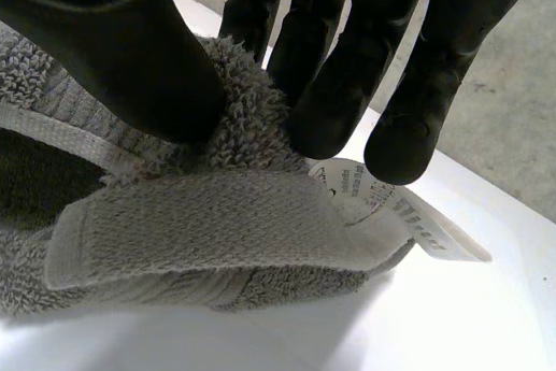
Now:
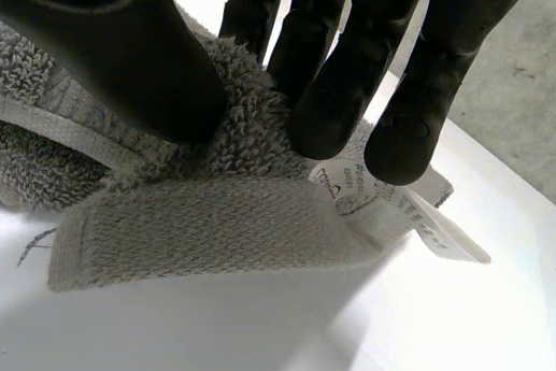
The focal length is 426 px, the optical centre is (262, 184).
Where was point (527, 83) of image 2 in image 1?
[489, 97]
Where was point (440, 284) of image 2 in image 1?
[429, 317]
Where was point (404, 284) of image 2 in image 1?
[394, 324]
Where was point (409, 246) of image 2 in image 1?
[394, 283]
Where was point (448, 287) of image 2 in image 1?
[438, 319]
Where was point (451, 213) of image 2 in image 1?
hidden
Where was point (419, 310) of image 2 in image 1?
[411, 348]
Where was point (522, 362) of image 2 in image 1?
out of view
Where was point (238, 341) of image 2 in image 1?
out of view
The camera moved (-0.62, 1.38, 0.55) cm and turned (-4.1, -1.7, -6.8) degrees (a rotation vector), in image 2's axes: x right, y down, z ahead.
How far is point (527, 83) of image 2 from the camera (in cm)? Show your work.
In image 1: (489, 97)
Lens distortion: small
Without the rotation = (489, 97) rotated by (4.1, 1.7, 6.8) degrees = (520, 92)
Shift in y = 92 - 83 = 9 px, too small to triangulate
Depth: about 57.6 cm
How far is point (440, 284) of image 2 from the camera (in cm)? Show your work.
In image 1: (429, 317)
Lens distortion: small
Without the rotation = (429, 317) rotated by (4.1, 1.7, 6.8) degrees = (425, 305)
Shift in y = 305 - 284 = 21 px
Pixels from centre = 305 - 184 = 121 px
Depth = (focal length * move down - pixels from centre * move ahead) / shift = (426 * 1.38 - 121 * 0.55) / 21 = (587.88 - 66.55) / 21 = 521.33 / 21 = 24.8 cm
